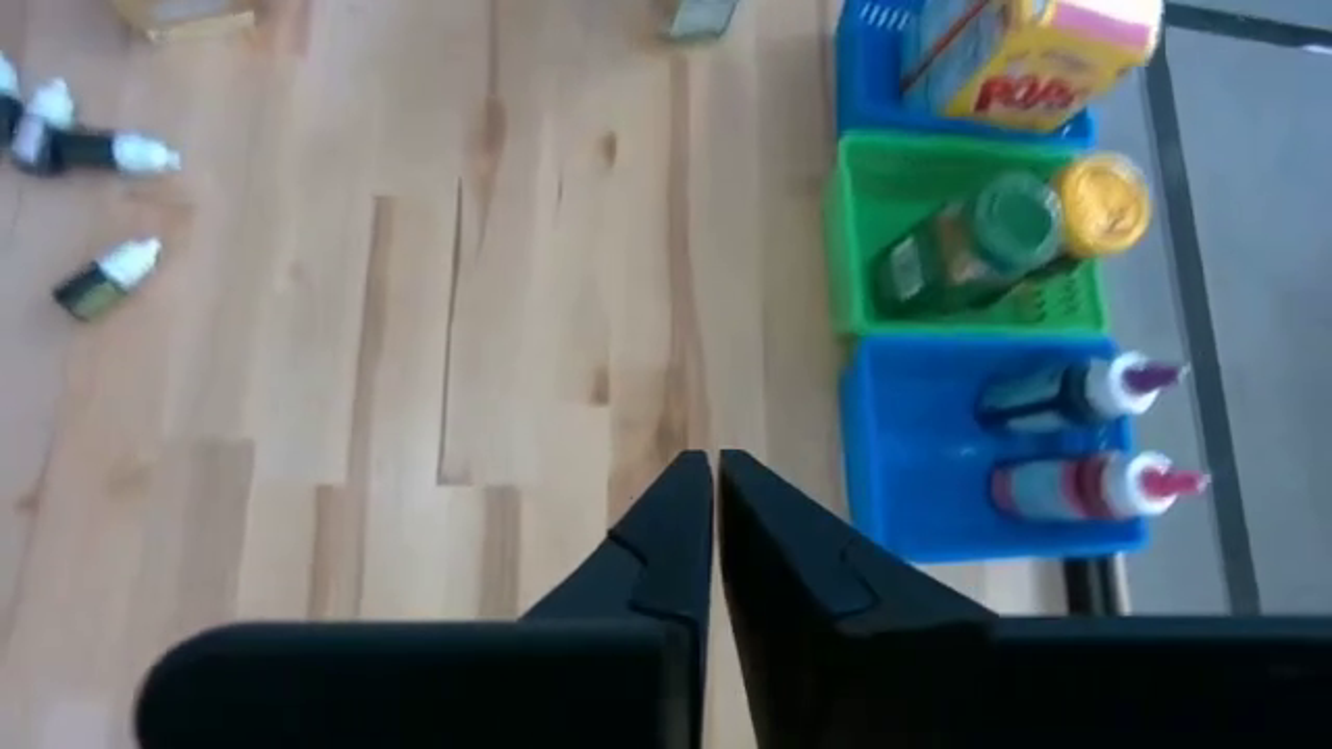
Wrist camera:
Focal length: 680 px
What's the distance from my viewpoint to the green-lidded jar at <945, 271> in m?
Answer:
0.338
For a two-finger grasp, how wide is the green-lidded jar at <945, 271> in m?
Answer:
0.055
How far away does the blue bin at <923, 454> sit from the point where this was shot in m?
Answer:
0.398
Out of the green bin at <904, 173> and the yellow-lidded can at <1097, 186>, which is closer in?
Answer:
yellow-lidded can
